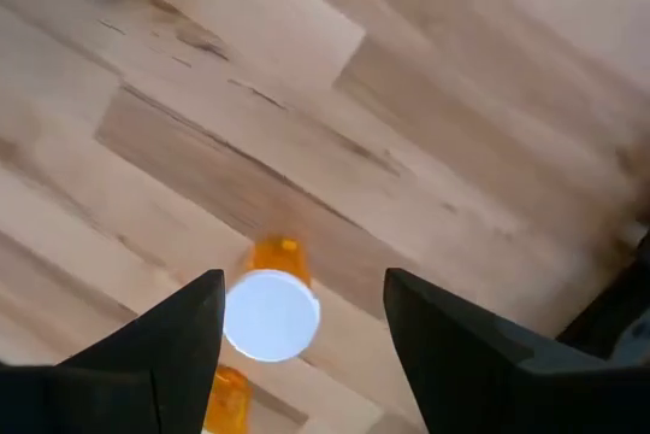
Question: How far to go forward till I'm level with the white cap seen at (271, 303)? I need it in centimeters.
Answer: Approx. 5.9 centimeters.

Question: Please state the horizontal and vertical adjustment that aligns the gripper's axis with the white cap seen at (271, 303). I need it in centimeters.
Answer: 1.2 centimeters to the left and 4.4 centimeters down.

